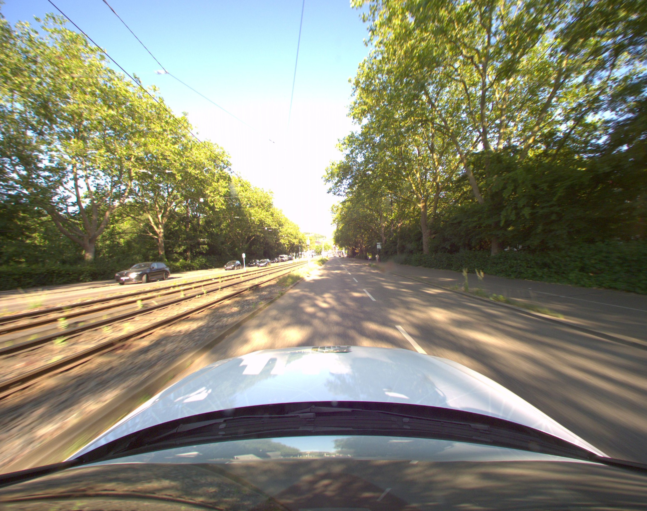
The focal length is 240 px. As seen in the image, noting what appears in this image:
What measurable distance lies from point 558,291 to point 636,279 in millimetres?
1874

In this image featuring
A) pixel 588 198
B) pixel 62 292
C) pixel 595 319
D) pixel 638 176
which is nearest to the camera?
pixel 595 319

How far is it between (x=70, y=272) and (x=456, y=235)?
105 feet

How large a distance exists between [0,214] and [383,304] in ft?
88.3

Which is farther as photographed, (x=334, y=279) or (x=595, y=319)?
(x=334, y=279)

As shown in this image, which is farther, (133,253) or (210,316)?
(133,253)

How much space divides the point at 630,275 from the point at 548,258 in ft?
10.2

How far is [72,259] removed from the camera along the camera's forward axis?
23580 millimetres

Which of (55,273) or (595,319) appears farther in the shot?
(55,273)

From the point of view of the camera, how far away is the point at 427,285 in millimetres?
12564

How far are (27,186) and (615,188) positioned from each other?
37922 millimetres

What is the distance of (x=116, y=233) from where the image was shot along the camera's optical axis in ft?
117

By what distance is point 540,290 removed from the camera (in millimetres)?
8909

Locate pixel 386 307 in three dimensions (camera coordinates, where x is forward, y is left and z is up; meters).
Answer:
(7.28, -1.77, -1.58)

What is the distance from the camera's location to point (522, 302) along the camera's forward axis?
717cm

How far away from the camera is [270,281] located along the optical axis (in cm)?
1510

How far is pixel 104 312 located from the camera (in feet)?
23.6

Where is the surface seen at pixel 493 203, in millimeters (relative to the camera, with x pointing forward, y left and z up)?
(12977, -8853, 2669)

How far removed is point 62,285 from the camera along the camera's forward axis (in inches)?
719

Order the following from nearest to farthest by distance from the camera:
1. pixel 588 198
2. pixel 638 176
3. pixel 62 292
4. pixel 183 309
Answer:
pixel 183 309 < pixel 588 198 < pixel 638 176 < pixel 62 292

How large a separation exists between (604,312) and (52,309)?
51.8 feet

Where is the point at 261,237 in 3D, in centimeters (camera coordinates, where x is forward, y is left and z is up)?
(6713, 1840, 464)

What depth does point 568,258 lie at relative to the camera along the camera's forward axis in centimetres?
976
